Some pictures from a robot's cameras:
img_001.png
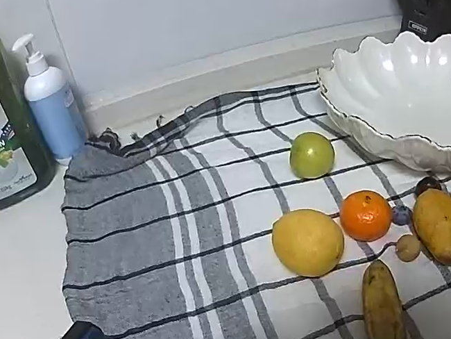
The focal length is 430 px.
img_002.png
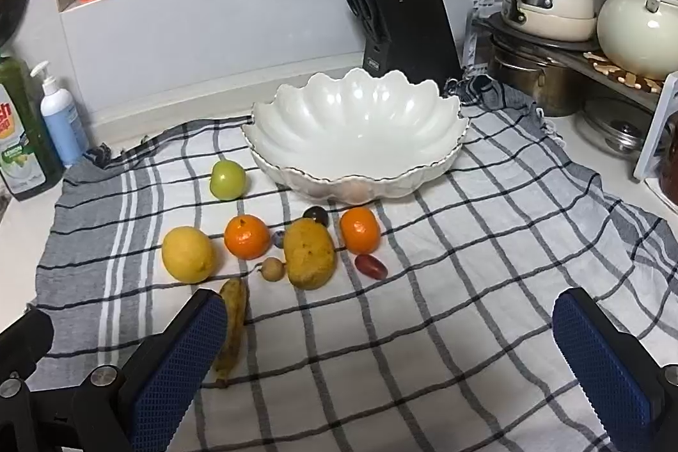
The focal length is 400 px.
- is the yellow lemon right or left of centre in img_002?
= left
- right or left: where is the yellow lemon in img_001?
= right
